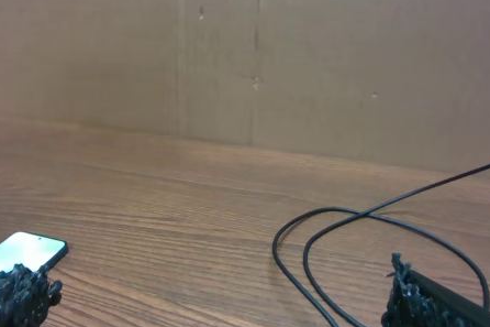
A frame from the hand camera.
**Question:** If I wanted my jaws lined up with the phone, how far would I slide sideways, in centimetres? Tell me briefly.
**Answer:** My estimate is 20.5 centimeters to the left.

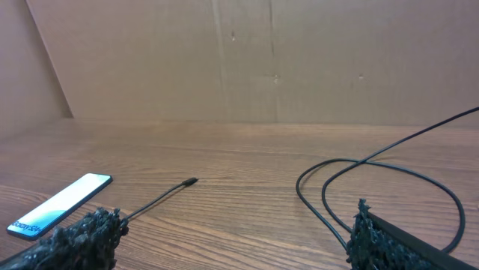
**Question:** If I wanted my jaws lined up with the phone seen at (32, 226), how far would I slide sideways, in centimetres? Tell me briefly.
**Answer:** My estimate is 32.8 centimeters to the left.

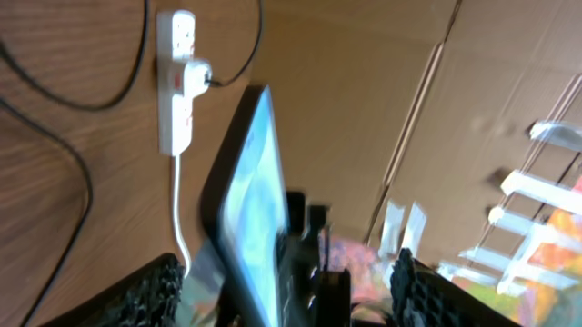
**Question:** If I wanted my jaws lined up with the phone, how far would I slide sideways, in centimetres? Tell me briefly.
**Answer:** My estimate is 1.7 centimeters to the left.

